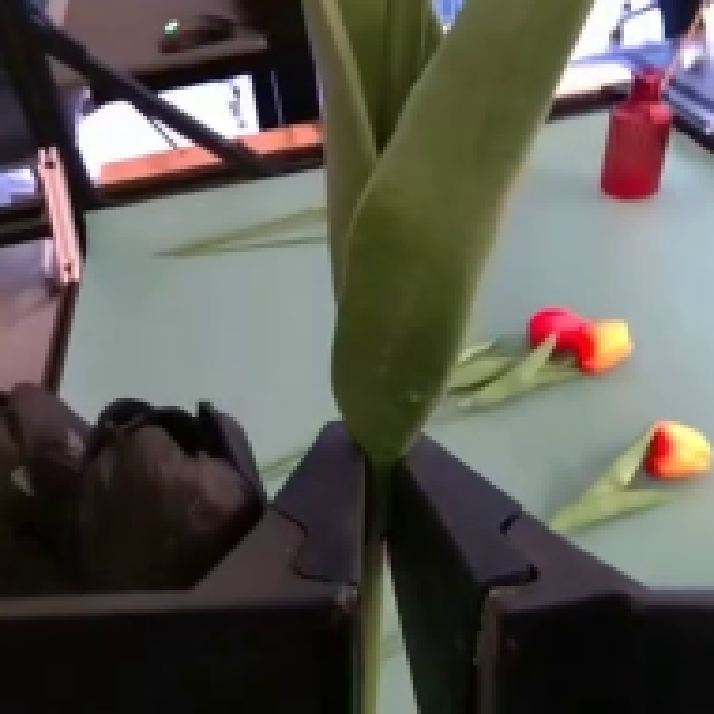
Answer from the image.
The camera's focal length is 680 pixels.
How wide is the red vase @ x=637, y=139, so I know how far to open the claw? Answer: 5.9 cm.
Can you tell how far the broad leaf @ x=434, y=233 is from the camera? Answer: 8.1 cm.
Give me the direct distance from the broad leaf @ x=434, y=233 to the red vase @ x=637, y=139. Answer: 69.9 cm.
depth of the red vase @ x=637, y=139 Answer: 68.3 cm.
